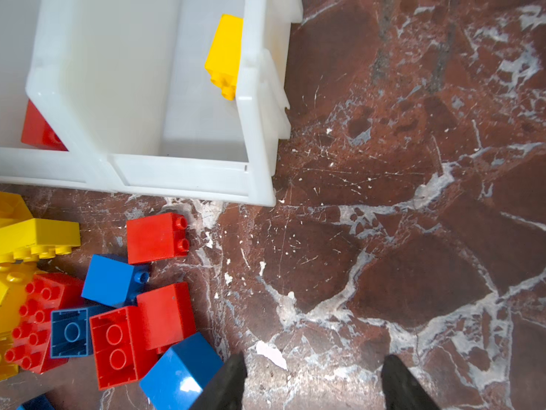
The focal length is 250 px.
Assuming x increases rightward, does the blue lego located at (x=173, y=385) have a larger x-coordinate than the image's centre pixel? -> no
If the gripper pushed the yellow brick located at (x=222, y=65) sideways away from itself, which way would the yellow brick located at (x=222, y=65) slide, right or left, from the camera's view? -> left
